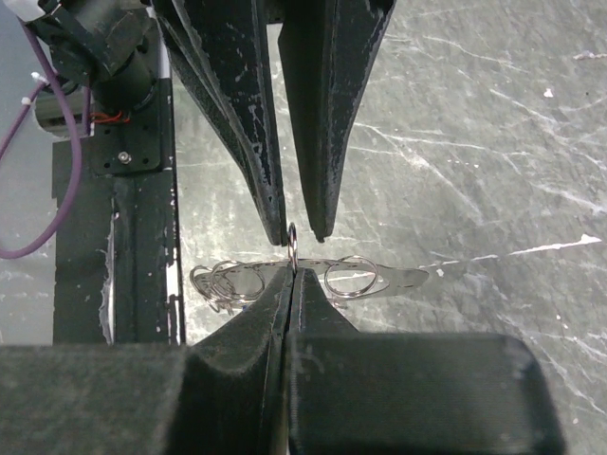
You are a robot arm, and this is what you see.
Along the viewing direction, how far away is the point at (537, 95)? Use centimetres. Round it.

Close to 47 cm.

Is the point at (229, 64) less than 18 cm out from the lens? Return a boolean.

true

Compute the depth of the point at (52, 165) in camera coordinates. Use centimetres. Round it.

44 cm, roughly.

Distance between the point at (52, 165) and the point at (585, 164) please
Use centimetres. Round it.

Approximately 58 cm.

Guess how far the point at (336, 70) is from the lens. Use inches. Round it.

Around 4 in.

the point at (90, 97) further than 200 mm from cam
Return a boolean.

true

